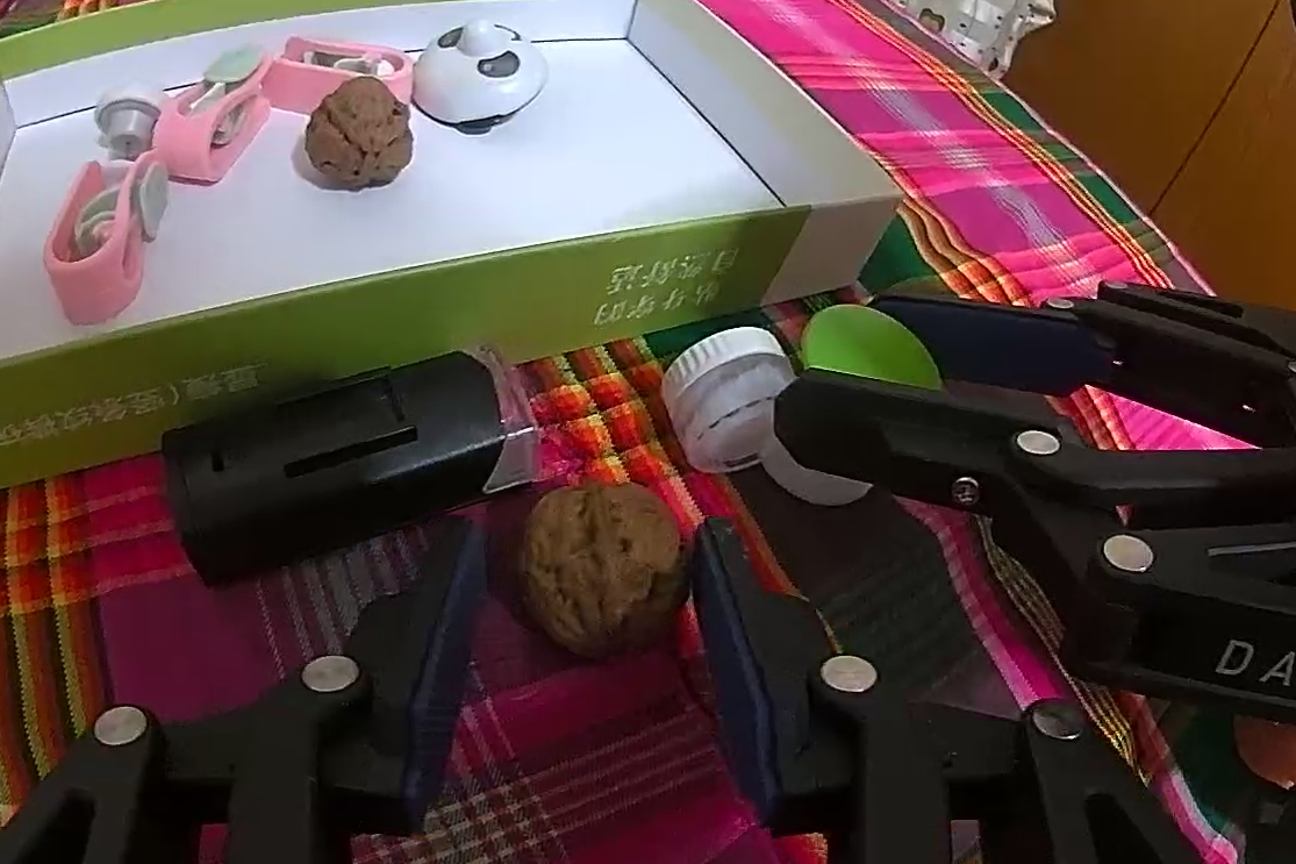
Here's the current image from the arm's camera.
Give your best guess for how wide the walnut seen at (604,585) is. Reply in plain English.

Maybe 27mm.

What is the true 3D distance from the walnut seen at (604,585) to the tray seen at (378,323)? Reply in plain English.

About 60mm.

